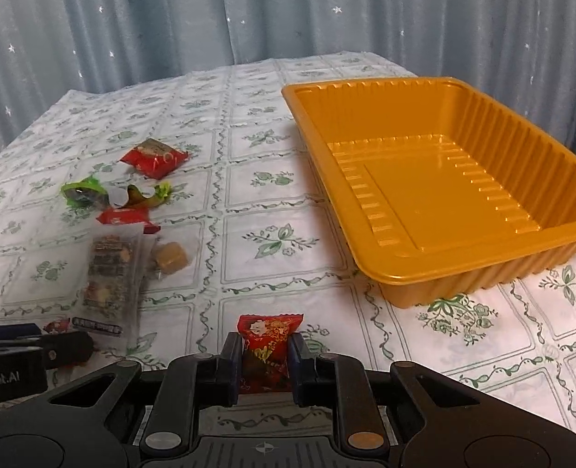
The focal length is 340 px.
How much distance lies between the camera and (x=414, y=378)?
0.259 ft

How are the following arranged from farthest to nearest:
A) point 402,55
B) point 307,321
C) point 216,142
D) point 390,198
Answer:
point 402,55, point 216,142, point 390,198, point 307,321

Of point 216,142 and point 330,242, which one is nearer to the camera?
point 330,242

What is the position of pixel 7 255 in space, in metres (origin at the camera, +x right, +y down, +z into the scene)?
(-0.287, 0.017, 0.270)

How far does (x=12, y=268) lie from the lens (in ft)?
0.84

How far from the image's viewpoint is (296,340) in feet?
0.41

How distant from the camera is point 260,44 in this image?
750 millimetres

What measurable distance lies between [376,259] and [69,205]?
0.33 metres

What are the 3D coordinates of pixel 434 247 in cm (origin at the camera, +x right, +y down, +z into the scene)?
(10.6, 0.8, 23.5)

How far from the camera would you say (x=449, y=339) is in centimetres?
17.5

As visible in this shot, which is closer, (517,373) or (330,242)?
(517,373)

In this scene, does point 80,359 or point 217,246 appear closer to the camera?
point 80,359

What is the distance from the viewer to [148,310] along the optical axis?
0.21 metres

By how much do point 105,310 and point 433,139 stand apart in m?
0.36

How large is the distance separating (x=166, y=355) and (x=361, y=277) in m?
0.13

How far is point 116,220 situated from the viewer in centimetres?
24.6

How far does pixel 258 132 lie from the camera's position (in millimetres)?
398

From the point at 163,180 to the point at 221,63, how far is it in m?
0.52

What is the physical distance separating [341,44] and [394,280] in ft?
2.55

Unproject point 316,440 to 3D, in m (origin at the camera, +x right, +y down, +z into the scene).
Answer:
(0.006, 0.038, 0.055)

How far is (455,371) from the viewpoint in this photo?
0.16 meters

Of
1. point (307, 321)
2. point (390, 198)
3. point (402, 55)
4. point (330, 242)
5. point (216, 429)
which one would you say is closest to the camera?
point (216, 429)

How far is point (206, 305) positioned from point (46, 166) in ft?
1.30
